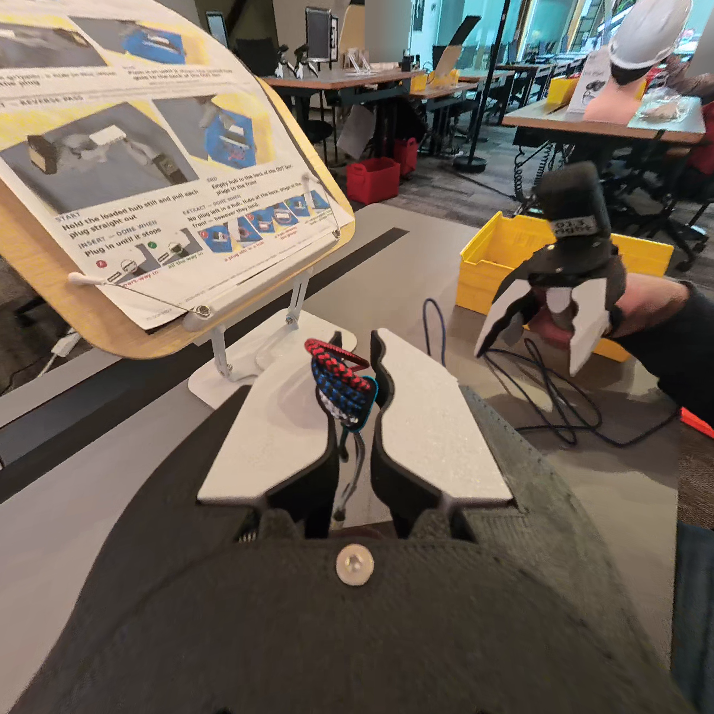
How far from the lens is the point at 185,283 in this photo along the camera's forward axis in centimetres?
26.7

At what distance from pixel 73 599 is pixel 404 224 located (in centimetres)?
86.8

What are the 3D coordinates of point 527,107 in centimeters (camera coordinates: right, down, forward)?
(92.4, -135.4, 162.6)

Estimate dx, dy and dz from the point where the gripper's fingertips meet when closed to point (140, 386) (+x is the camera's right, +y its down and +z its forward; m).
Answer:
(-0.315, 0.053, 0.293)

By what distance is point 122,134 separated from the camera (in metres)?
0.267

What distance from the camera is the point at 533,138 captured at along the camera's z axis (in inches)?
59.66

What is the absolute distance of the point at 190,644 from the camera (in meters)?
0.041

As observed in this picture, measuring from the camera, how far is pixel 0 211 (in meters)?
0.215

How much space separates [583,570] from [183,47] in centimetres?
52.6

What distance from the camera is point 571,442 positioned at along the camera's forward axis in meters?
0.364

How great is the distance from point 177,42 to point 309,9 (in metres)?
3.267

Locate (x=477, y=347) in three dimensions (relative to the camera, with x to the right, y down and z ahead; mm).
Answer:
(126, -10, 313)

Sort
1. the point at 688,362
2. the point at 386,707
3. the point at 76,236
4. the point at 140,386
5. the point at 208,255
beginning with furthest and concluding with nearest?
the point at 140,386 > the point at 688,362 > the point at 208,255 > the point at 76,236 > the point at 386,707

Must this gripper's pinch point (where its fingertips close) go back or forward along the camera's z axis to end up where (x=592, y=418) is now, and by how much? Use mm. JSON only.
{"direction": "forward", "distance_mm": 242}

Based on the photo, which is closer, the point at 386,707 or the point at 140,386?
the point at 386,707

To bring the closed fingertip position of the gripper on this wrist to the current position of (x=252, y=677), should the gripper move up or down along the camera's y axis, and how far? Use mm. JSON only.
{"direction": "down", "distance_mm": 51}

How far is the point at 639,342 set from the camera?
33.3cm

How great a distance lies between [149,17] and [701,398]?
74.6cm

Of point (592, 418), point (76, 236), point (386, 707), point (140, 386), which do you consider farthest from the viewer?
point (140, 386)

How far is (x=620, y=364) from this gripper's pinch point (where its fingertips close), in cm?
49.9

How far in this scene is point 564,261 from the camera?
1.009 ft

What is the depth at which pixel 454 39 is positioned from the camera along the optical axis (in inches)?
107.46

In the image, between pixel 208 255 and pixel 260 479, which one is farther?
pixel 208 255

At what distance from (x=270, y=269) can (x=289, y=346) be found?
0.181 metres

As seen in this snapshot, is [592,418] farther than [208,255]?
Yes

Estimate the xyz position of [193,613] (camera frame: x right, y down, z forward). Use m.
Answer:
(-0.024, 0.037, 0.044)

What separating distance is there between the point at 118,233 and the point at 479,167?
13.134 feet
